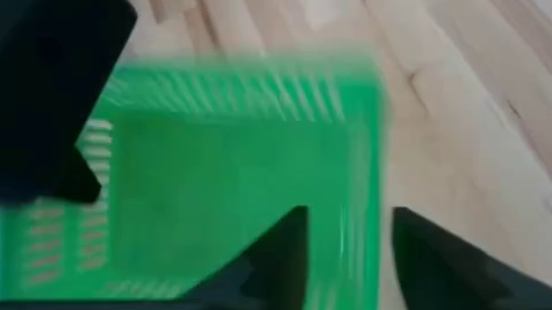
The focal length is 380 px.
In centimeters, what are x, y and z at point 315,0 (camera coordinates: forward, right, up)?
(38.1, 4.1, 15.7)

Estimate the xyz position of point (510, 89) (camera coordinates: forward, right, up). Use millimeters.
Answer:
(279, 186, 52)

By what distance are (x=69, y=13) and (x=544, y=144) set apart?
0.294 meters

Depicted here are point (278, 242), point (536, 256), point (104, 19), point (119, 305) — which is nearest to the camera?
point (119, 305)

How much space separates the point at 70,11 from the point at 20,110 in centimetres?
2.8

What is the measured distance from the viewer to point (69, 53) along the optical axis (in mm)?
96

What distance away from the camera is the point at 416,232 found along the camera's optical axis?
0.083 metres

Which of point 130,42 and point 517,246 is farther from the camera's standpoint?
point 130,42

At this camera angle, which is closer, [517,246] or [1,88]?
[1,88]

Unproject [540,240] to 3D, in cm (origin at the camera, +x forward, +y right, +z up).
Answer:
(23.2, 17.7, -5.8)

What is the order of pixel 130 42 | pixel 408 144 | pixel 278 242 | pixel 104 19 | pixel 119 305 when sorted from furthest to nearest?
pixel 130 42 > pixel 408 144 > pixel 104 19 > pixel 278 242 > pixel 119 305

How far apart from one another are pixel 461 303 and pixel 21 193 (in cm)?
9.2

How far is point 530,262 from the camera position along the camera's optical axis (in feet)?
0.751

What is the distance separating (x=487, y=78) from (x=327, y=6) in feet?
0.560

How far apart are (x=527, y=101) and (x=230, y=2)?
0.309 metres

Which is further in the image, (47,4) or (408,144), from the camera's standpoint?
(408,144)

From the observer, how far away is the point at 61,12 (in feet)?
0.311

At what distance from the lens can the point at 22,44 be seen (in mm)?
89

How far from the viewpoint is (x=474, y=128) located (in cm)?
27.6

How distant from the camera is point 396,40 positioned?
33.1cm

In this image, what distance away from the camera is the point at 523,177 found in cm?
25.0

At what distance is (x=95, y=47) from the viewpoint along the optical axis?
0.101m

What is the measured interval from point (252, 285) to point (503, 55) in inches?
12.50
